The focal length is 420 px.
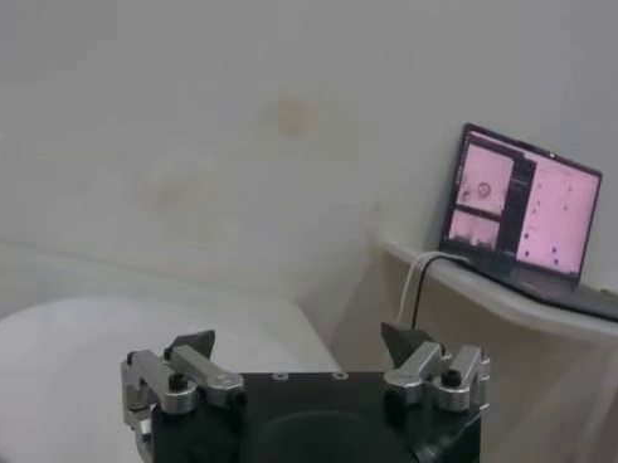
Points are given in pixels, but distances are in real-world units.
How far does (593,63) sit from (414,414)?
3.337ft

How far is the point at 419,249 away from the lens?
2.786 feet

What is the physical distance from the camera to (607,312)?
24.06 inches

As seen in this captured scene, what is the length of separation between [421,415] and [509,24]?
0.889 metres

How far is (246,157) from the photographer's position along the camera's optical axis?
2.361 ft

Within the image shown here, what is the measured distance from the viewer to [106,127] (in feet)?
2.121

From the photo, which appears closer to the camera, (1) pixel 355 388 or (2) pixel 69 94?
(1) pixel 355 388

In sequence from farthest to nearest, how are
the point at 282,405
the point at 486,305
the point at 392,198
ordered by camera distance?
the point at 392,198 → the point at 486,305 → the point at 282,405

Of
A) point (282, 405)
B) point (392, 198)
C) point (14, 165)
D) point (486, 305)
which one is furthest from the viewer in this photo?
point (392, 198)

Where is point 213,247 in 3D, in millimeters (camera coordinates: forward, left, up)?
(731, 171, -28)

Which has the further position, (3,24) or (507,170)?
(507,170)

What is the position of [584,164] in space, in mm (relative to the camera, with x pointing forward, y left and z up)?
(934, -595, 145)

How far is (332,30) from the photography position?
2.377ft

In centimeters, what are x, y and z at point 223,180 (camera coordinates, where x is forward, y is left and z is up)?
(71.5, 15.0, 8.8)

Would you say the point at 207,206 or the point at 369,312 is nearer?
the point at 207,206

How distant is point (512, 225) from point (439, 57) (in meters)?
0.362

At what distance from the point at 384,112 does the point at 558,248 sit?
1.568ft

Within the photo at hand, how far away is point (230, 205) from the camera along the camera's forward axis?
0.727 m

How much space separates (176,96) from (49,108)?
0.196 meters

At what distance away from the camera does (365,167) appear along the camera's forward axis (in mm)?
788

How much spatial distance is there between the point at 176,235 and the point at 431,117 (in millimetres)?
523

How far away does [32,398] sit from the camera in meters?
0.309

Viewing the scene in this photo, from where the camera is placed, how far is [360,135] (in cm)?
77.4
